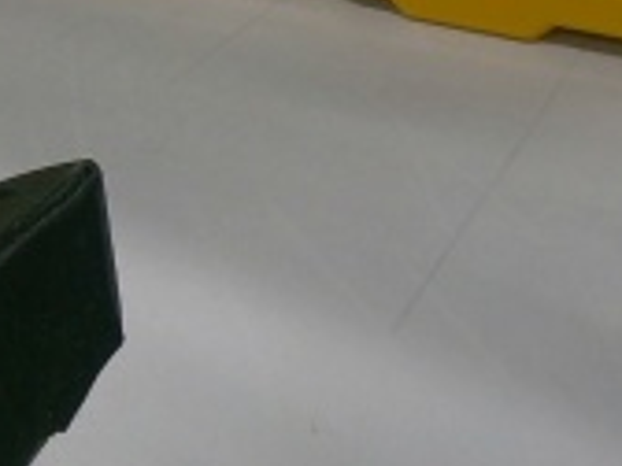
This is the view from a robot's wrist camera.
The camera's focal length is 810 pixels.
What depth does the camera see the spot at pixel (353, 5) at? about 30.2 cm
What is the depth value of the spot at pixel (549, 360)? about 17.1 cm
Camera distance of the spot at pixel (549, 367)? about 17.0 cm
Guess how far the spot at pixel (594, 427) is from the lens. about 15.7 cm
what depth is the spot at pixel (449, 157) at about 22.7 cm
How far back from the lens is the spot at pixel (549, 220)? about 20.2 cm
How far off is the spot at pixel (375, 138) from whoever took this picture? about 23.8 cm
